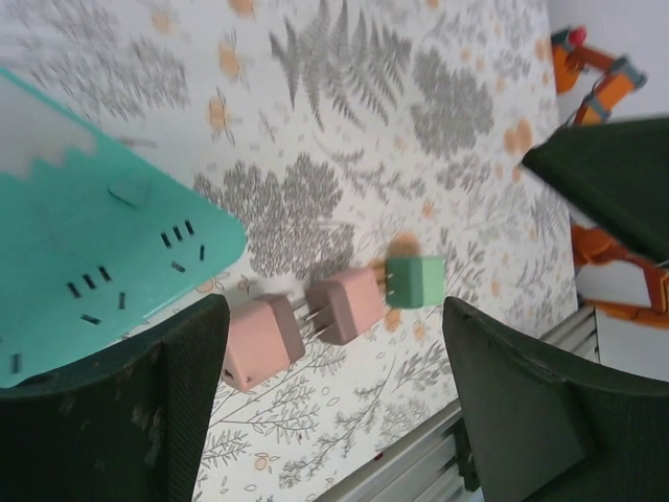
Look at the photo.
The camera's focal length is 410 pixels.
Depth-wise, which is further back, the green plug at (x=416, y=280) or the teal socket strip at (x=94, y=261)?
I'd go with the green plug.

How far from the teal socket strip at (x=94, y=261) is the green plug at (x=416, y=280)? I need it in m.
Straight line: 0.222 m.

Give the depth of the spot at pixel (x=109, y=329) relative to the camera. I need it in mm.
173 mm, roughly.

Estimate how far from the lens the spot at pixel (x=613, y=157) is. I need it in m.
About 0.133 m.

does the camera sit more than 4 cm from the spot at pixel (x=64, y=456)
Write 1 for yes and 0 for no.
1

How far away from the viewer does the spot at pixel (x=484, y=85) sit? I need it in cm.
Roughly 44.9 cm.

